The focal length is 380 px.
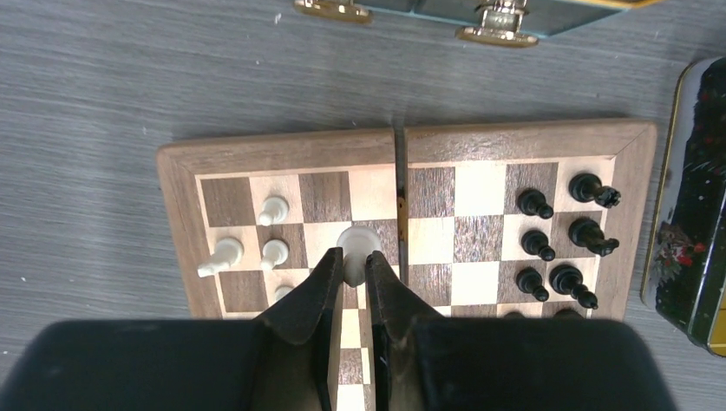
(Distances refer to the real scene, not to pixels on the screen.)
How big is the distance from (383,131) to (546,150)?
94 mm

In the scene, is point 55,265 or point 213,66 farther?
point 55,265

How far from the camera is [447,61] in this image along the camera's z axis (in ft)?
0.745

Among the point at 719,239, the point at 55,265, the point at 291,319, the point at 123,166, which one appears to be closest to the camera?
the point at 291,319

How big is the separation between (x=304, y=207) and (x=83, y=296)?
196mm

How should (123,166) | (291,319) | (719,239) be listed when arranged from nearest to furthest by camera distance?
(291,319) → (719,239) → (123,166)

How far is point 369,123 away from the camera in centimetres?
23.9

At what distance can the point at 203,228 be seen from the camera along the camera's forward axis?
0.768 ft

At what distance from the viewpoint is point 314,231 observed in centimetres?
23.2

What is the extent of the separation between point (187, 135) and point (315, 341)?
8.59 inches

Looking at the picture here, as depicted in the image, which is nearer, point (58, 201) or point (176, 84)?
point (176, 84)

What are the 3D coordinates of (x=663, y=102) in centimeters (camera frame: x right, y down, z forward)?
(18.6, -6.3, 23.1)

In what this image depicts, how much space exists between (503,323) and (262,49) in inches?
9.17

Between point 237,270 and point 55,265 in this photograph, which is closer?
point 237,270

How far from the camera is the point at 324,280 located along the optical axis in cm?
10.3

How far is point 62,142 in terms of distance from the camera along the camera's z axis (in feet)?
0.809

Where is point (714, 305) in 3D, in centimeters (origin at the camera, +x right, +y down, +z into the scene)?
(19.9, 5.7, 21.1)

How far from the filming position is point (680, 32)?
0.220 metres

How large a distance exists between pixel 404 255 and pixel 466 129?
0.084 metres

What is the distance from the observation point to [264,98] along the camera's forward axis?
23.6cm

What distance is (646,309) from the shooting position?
0.272 metres

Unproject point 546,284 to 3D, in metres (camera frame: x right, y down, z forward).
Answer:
(0.118, 0.051, 0.240)

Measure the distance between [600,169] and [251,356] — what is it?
0.237 metres
